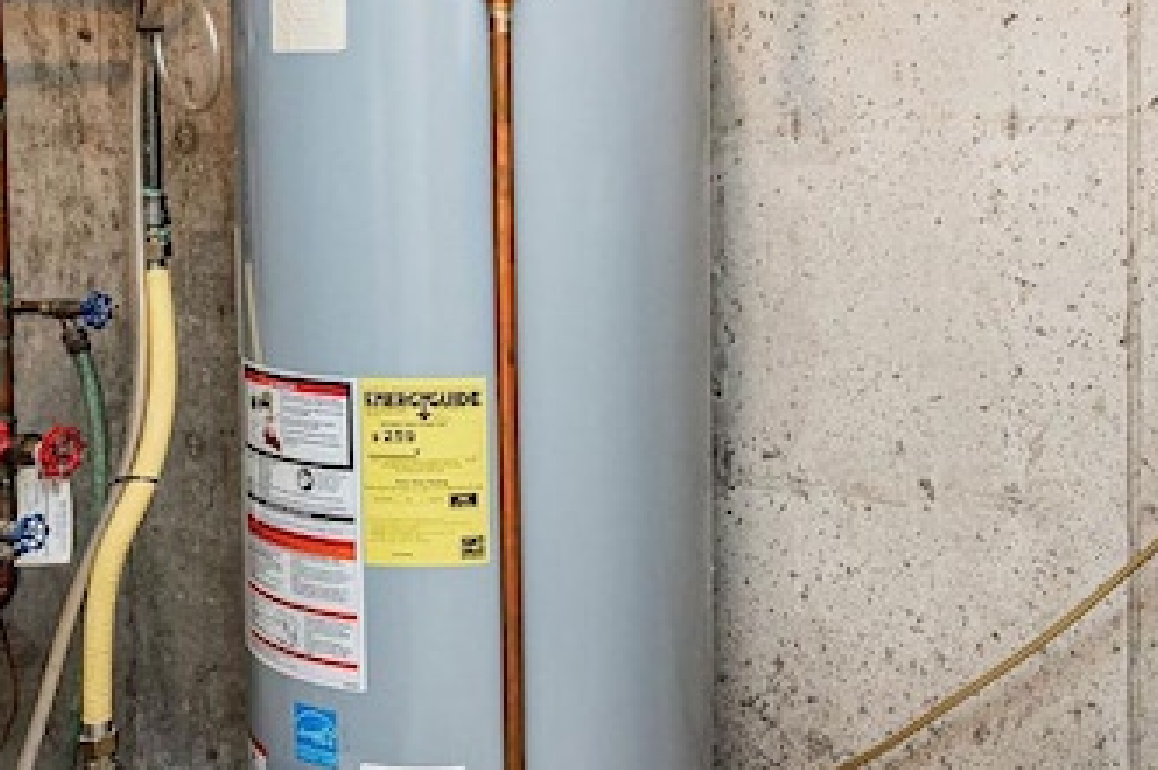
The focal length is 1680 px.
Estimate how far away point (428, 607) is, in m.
1.699
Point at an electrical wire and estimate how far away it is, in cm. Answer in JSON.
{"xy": [960, 691], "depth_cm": 221.5}
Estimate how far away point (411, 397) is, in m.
1.689
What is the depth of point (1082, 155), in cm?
213.4
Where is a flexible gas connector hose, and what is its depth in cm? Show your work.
Location: (131, 495)
Edge pixels: (89, 729), (169, 271)
Span in pixels = √((169 - 89)² + (729 - 271)²) = 465 px
Physical span ≈ 51.9 cm
Depth = focal length × physical span / span in pixels = 1680 × 51.9 / 465 = 187.5 cm
